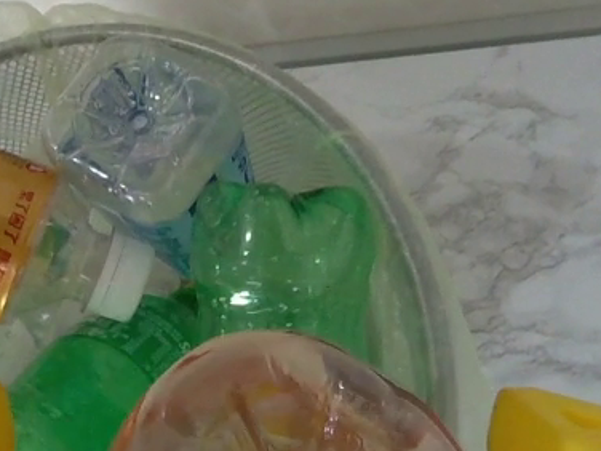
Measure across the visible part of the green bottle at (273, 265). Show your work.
True span ≈ 5.7 cm
Opposite edges: (190, 258), (370, 274)
Span in the image = √((370 − 190)² + (274 − 258)²) = 181 px
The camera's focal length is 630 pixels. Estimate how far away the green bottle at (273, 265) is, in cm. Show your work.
Distance from the camera = focal length × true span ÷ span in the image = 630 × 5.7 ÷ 181 = 19.8 cm
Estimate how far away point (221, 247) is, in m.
0.20
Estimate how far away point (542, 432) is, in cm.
7.5
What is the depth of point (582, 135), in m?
0.47
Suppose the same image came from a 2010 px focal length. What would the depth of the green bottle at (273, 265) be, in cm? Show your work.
Distance from the camera = focal length × true span ÷ span in the image = 2010 × 5.7 ÷ 181 = 63.3 cm
